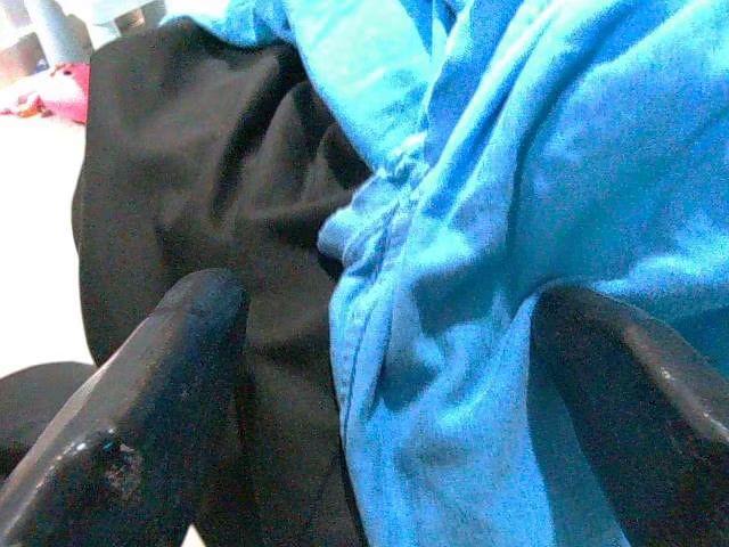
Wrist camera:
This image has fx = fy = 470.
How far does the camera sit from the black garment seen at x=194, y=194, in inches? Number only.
6.2
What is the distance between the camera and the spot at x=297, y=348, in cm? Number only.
12.6
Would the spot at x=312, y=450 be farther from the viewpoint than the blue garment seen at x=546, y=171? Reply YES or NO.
YES
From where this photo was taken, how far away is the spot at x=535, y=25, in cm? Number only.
8.5
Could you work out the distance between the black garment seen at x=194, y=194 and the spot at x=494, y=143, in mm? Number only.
109
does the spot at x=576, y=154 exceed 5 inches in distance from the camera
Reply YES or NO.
NO
